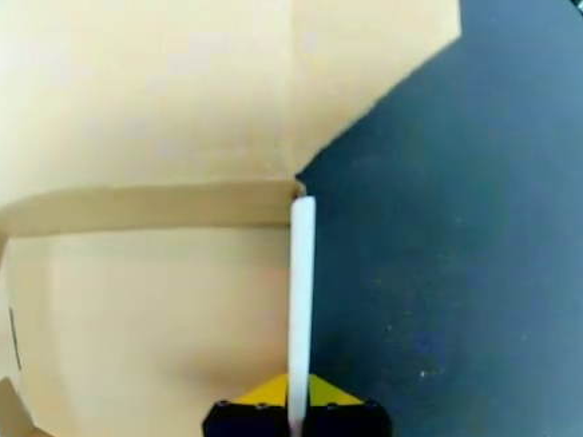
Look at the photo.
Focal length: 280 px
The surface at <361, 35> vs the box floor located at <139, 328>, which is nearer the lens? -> Looks like the box floor located at <139, 328>.
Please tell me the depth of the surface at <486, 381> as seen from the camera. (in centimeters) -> It's roughly 9.2 cm from the lens.
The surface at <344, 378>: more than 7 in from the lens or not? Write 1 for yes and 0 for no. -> 0
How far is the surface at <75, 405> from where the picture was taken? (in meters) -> Maybe 0.093 m.
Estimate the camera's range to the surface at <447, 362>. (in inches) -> It's about 3.7 in away.
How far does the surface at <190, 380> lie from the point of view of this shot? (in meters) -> About 0.096 m.
